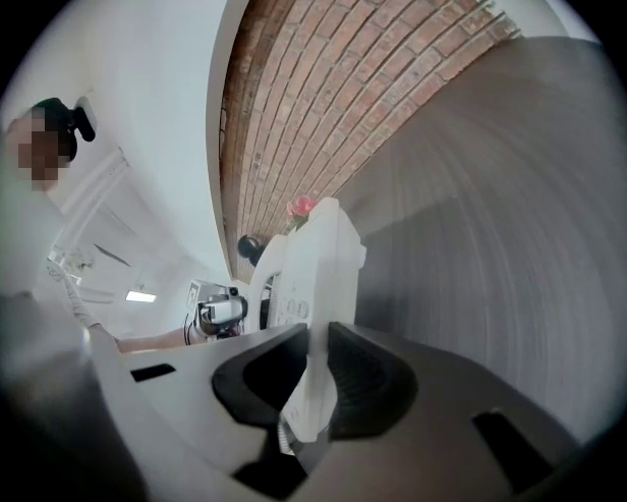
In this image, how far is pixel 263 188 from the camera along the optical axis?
0.88 m

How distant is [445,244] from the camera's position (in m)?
0.13

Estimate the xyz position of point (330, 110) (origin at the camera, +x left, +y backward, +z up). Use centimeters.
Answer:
(-5.5, -42.4, 49.6)

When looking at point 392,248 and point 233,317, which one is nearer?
point 233,317

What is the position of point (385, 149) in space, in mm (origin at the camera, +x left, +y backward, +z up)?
(-235, -420, 337)

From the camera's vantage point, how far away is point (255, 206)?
1055mm

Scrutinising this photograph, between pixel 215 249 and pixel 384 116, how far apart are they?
229.0cm

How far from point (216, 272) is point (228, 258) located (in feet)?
6.55

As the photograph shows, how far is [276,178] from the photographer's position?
78.1cm

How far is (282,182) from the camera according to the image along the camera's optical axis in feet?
2.60

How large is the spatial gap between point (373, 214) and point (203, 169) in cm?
92.5

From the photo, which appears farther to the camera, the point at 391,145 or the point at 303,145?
the point at 303,145

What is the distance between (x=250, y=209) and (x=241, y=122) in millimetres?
645

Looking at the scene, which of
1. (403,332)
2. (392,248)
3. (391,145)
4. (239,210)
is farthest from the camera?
(239,210)

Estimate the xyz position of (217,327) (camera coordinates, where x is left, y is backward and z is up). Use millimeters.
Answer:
(158, -215, -125)

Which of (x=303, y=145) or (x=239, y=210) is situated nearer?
(x=303, y=145)

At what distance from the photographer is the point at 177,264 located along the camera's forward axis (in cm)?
354.4

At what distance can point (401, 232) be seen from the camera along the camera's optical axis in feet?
0.65

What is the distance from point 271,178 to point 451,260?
0.88 metres

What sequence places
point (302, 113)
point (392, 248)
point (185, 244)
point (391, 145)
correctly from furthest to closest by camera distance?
point (185, 244) → point (302, 113) → point (391, 145) → point (392, 248)

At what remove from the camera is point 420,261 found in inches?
5.87

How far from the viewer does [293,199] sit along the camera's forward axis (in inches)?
34.33

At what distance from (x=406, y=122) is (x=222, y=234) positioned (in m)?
1.76
